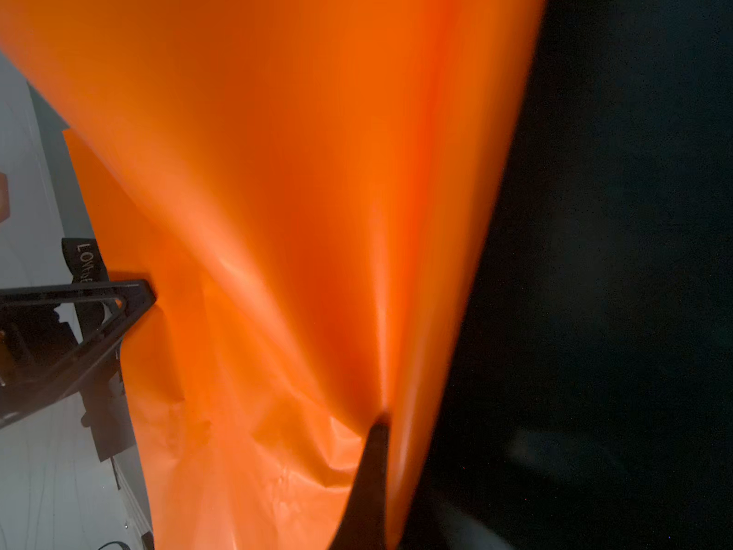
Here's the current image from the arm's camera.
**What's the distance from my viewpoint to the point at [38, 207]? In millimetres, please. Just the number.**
527

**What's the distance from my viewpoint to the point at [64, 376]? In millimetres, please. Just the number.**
184

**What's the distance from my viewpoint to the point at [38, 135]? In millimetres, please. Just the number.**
512

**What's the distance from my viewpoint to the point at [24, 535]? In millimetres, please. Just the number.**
573

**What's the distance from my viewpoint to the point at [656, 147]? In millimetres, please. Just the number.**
46

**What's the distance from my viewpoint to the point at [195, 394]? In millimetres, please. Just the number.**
183

